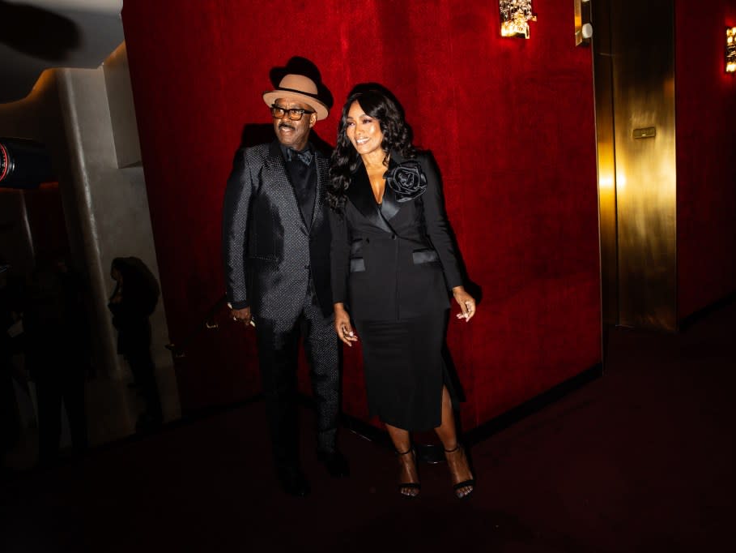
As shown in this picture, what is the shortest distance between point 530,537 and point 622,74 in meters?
3.34

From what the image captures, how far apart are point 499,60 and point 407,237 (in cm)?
111

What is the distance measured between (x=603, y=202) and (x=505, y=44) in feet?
6.38

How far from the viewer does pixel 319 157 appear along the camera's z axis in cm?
234

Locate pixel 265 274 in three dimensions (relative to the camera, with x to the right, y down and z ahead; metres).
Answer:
(-0.42, -0.01, 2.30)

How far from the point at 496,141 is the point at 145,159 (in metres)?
3.67

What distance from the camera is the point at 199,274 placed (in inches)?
176

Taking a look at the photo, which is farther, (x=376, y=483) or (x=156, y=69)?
(x=156, y=69)

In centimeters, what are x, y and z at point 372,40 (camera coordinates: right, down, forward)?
(2, -103, 240)

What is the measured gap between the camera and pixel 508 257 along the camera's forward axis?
2729mm

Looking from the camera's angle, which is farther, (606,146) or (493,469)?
(606,146)

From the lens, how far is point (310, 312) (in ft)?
7.94

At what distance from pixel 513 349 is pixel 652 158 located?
2.06m

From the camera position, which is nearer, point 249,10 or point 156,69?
point 249,10

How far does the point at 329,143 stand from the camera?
2.79 m

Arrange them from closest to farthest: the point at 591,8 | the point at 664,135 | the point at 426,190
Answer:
the point at 426,190 < the point at 591,8 < the point at 664,135

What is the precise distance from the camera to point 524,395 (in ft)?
9.52

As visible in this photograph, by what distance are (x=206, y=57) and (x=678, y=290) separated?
3732 millimetres

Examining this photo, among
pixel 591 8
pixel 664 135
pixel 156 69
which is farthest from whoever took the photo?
pixel 156 69

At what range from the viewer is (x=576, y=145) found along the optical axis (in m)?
3.05

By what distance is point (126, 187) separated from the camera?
24.2ft

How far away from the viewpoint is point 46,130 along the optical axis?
25.2 ft

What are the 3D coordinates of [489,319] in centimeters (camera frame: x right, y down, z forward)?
(60, 21, 268)
